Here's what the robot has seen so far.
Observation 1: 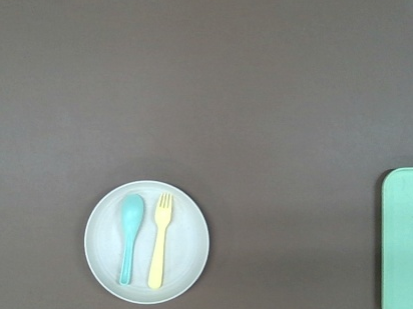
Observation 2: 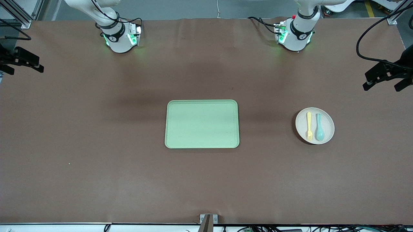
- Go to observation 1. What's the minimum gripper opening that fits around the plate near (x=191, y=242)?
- 0.203 m.
